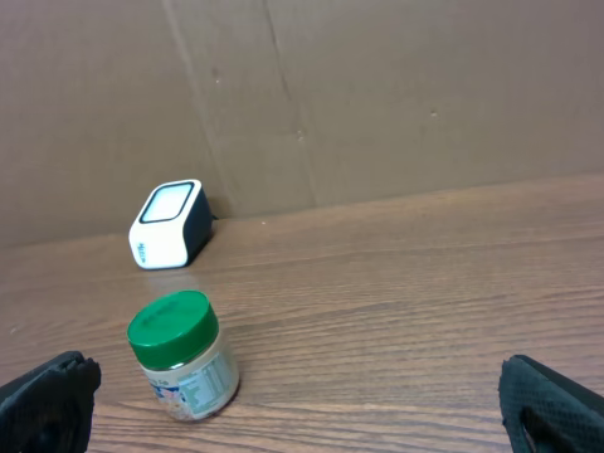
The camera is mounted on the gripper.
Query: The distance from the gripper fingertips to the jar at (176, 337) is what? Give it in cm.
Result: 22 cm.
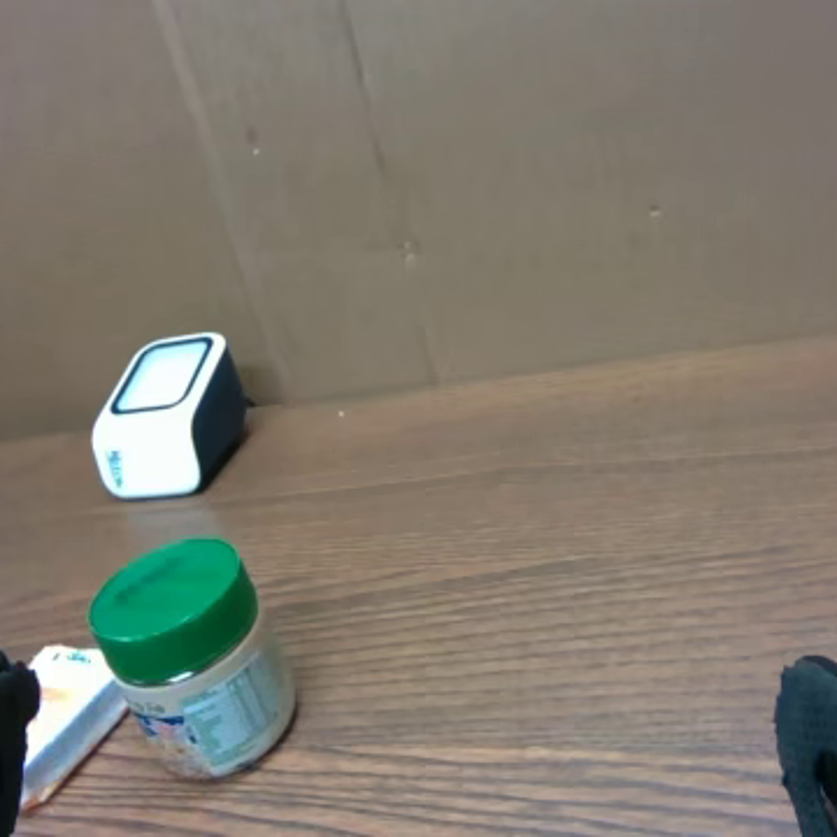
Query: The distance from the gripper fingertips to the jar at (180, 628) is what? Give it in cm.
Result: 22 cm.
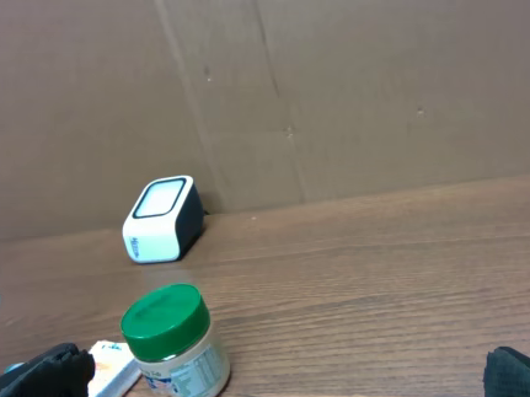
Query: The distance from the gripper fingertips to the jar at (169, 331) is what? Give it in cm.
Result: 22 cm.
